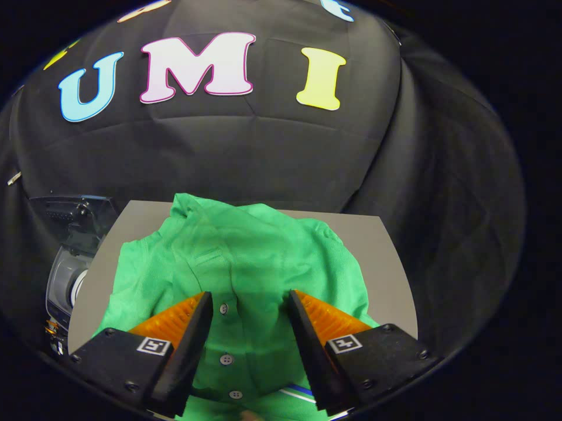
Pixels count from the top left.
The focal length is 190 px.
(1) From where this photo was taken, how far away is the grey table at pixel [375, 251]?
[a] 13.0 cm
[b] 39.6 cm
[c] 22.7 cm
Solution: c
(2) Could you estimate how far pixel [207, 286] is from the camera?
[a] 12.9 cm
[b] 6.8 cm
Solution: a
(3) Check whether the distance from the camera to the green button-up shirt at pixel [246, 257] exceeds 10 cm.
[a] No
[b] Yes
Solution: b
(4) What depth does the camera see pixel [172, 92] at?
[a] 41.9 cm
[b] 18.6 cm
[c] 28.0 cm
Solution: a
